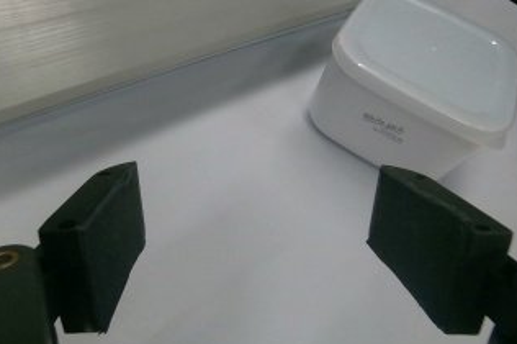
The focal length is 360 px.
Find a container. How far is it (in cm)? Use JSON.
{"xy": [413, 102], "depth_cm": 19.4}
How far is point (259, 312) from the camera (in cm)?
17.9
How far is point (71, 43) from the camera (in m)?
0.233
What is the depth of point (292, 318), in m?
0.180
